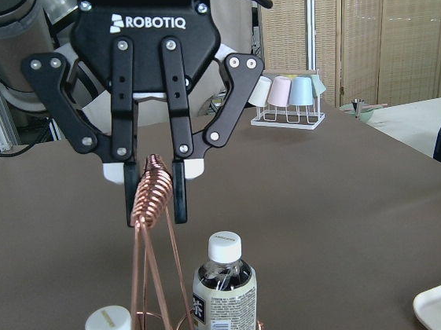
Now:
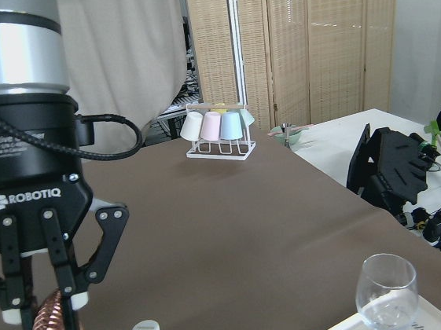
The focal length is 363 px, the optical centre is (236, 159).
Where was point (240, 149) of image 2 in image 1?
[309, 120]
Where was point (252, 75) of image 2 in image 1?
[320, 55]
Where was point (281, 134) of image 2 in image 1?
[351, 112]
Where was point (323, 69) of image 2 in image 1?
[395, 56]
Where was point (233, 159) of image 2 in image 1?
[301, 128]
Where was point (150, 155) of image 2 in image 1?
hidden
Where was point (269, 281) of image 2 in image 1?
[348, 239]
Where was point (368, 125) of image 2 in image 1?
out of view
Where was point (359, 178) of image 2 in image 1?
out of view
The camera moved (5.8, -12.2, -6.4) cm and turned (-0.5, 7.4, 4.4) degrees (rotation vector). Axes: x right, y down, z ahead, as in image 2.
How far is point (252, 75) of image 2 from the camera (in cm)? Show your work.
In image 1: (320, 55)
Lens distortion: small
Without the rotation = (320, 55) rotated by (0.5, -7.4, -4.4) degrees = (264, 49)
Shift in y = 49 − 75 = -26 px
Pixels from centre = 49 − 159 = -110 px
Depth = (focal length × move down − pixels from centre × move ahead) ÷ shift = (363 × (-12.2) − (-110) × (-6.4)) ÷ (-26) = (-4428.6 − 704) ÷ (-26) = -5132.6 ÷ (-26) = 197.4 cm
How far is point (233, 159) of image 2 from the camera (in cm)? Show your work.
In image 1: (301, 128)
Lens distortion: small
Without the rotation = (301, 128) rotated by (0.5, -7.4, -4.4) degrees = (251, 122)
Shift in y = 122 − 159 = -37 px
Pixels from centre = 122 − 159 = -37 px
Depth = (focal length × move down − pixels from centre × move ahead) ÷ shift = (363 × (-12.2) − (-37) × (-6.4)) ÷ (-37) = (-4428.6 − 236.8) ÷ (-37) = -4665.4 ÷ (-37) = 126.1 cm
